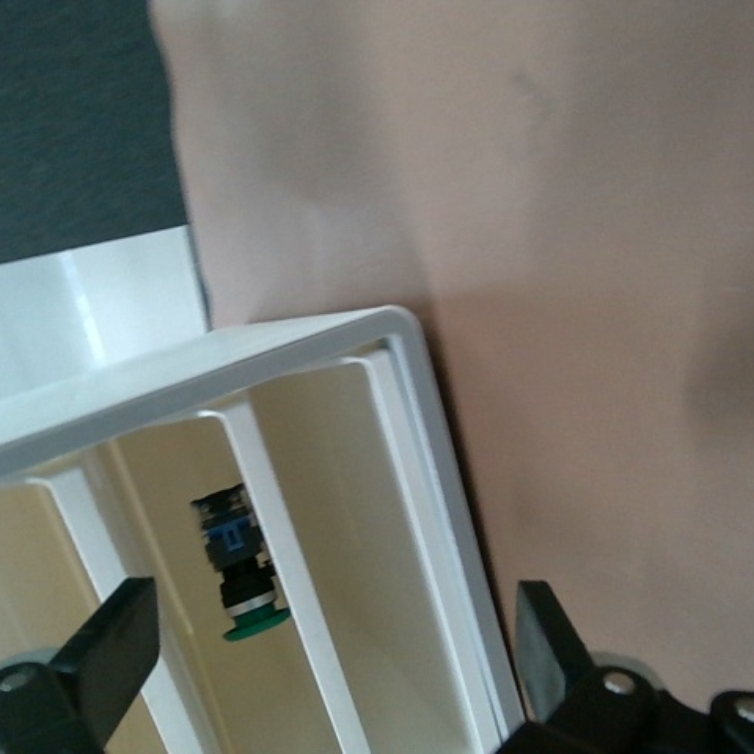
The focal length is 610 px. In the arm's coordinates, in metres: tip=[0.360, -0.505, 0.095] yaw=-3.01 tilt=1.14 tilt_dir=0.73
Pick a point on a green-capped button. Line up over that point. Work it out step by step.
Green-capped button: at (244, 572)
Going straight down, the gripper lands at: (609, 476)
Offset right in the picture: about -0.122 m
Offset up in the picture: about -0.122 m
Picture right, in the arm's axes = (cos(yaw), sin(yaw)) = (cos(-3.01), sin(-3.01)) = (-0.991, -0.131)
Picture up, in the arm's axes = (-sin(yaw), cos(yaw)) = (0.131, -0.991)
Move = offset right * picture right + offset up * picture up = -0.122 * (-0.991, -0.131) + (-0.122) * (0.131, -0.991) = (0.105, 0.137) m
New position = tip + move = (0.360, -0.505) + (0.105, 0.137) = (0.465, -0.368) m
Length of the move = sqrt(0.105^2 + 0.137^2) = 0.173 m
Lined up before moving (within 0.02 m)? 0.173 >= 0.02, so no
